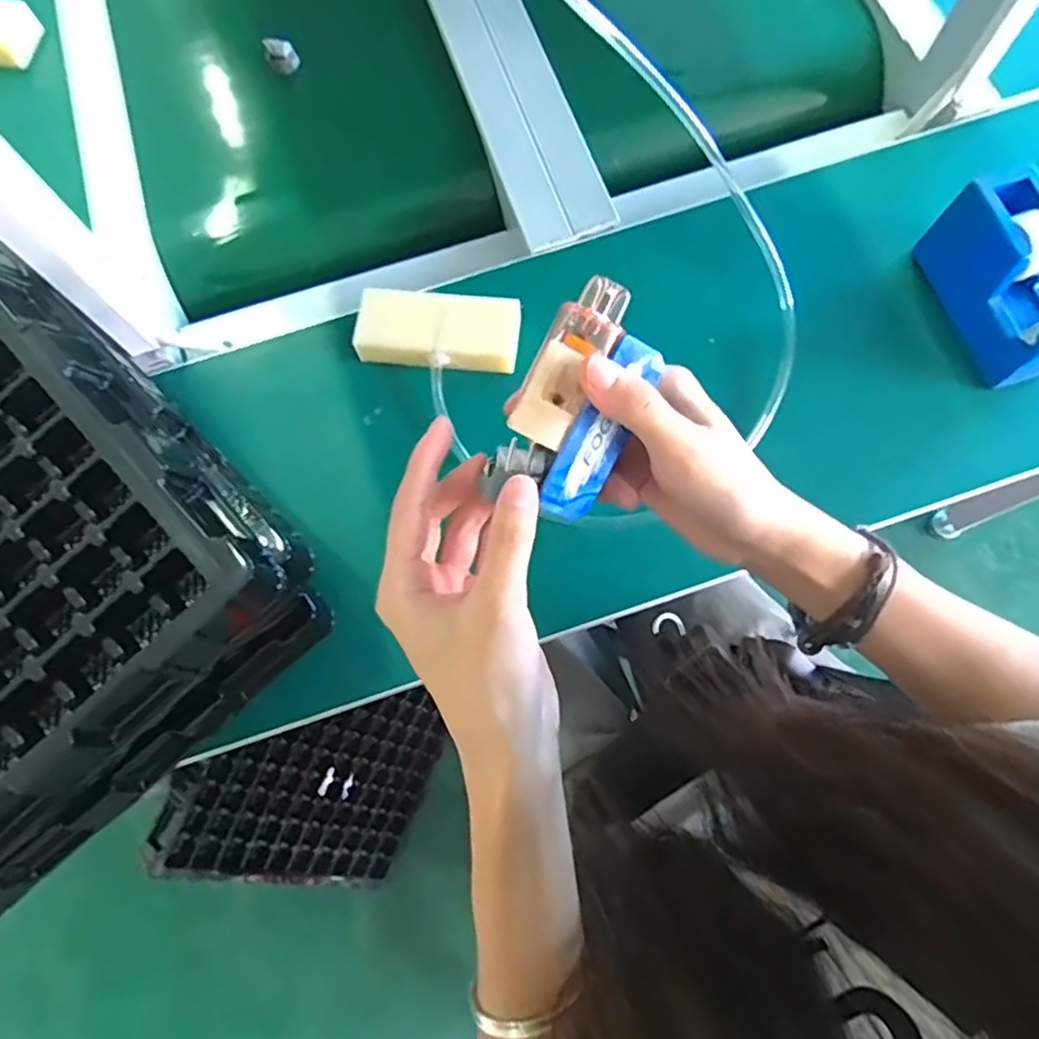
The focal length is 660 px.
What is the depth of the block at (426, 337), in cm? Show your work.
Endpoints: (355, 324), (519, 337)
Actual span ≈ 12.6 cm
Apparent span = sqrt((519 - 355)^2 + (337 - 324)^2) = 165 px
Depth = focal length * actual span / apparent span = 660 * 12.6 / 165 = 50.4 cm
